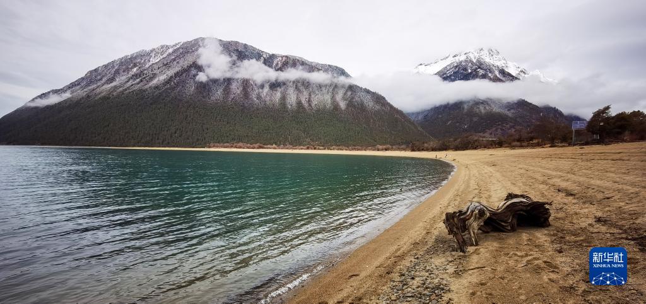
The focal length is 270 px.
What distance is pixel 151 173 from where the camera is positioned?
152 ft

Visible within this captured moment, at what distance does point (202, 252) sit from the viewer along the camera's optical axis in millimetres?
12445

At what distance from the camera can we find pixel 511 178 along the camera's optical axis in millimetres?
27484

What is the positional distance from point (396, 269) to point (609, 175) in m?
20.3

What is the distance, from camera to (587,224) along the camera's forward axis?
33.9 feet

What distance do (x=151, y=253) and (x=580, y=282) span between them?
15.1 metres

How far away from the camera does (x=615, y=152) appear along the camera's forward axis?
1281 inches

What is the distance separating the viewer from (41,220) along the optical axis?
58.0 feet

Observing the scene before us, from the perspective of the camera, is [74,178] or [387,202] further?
[74,178]

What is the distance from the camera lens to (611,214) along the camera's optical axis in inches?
429

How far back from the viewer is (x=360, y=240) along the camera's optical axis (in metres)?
14.0

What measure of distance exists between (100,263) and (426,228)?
14.7 metres

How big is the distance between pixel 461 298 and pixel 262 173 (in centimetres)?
4525

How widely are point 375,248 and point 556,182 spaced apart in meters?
17.7

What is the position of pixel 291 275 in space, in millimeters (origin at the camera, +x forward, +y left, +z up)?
(10203, 1166, -4629)

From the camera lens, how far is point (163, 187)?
32656mm

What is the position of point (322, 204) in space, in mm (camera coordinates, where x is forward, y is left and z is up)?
(23016, 27, -4384)

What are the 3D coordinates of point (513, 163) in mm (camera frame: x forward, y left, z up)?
(44719, -31231, -1807)

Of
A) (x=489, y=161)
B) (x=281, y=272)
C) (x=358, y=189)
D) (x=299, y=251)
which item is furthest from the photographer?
(x=489, y=161)

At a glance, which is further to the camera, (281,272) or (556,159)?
(556,159)

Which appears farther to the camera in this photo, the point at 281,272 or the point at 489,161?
the point at 489,161

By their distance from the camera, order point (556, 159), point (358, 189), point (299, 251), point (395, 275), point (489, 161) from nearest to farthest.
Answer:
point (395, 275), point (299, 251), point (358, 189), point (556, 159), point (489, 161)

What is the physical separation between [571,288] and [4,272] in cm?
1823
